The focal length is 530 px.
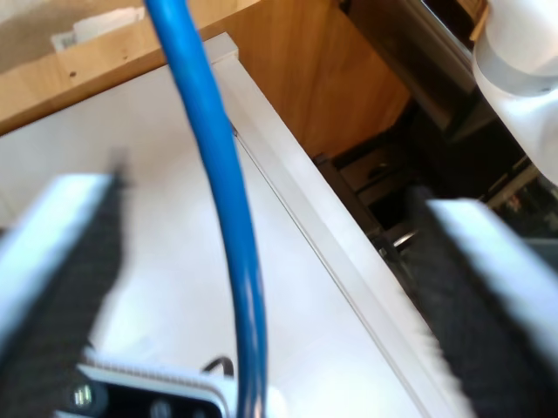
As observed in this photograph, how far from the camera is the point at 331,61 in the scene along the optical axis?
2.628 metres

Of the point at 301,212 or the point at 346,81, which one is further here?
the point at 346,81

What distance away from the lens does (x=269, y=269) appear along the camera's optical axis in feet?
5.632

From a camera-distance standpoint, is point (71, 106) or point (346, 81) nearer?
point (71, 106)

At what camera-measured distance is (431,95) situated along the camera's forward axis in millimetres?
2125

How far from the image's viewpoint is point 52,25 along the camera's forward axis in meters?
0.405

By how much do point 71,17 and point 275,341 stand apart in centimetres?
135.7

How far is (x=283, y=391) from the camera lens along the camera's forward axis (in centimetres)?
159.1

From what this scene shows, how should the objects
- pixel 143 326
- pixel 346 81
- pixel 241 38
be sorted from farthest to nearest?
pixel 346 81 > pixel 241 38 > pixel 143 326

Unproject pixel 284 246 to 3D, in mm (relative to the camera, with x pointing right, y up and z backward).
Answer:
(-2, -129, -1751)

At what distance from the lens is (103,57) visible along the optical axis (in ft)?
1.970

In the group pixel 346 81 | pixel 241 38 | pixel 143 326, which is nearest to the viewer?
pixel 143 326

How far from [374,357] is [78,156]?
1176 millimetres

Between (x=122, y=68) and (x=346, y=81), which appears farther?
(x=346, y=81)

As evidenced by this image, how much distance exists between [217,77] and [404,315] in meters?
1.074

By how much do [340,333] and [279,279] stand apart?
254mm

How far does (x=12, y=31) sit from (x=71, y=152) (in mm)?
1513

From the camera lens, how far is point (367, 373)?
164.2cm

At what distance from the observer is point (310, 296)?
1.701 meters

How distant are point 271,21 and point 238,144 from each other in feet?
1.833

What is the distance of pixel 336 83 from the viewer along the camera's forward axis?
9.498 feet

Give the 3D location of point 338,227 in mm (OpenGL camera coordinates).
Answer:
(181, -70, -1792)

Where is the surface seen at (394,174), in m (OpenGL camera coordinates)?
(0.824, 0.246, -4.011)
